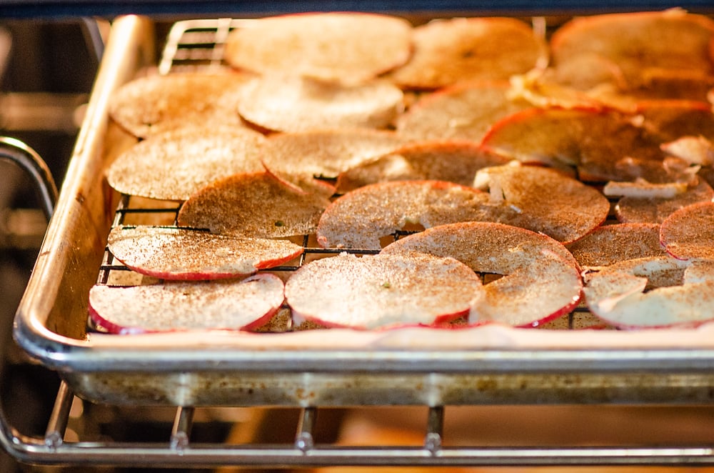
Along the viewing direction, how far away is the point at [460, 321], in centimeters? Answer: The distance from the camera to the point at [460, 321] is 41.4 cm.
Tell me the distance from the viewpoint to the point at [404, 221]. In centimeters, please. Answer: The point at [404, 221] is at a depth of 45.6 cm.
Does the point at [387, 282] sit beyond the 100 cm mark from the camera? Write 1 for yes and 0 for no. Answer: 0
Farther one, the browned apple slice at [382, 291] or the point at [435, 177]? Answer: Seen from the camera, of the browned apple slice at [382, 291] and the point at [435, 177] the further one is the point at [435, 177].
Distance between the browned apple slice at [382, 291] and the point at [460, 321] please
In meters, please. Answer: The estimated distance from the point at [460, 321] to the browned apple slice at [382, 291] is 0.029 m.
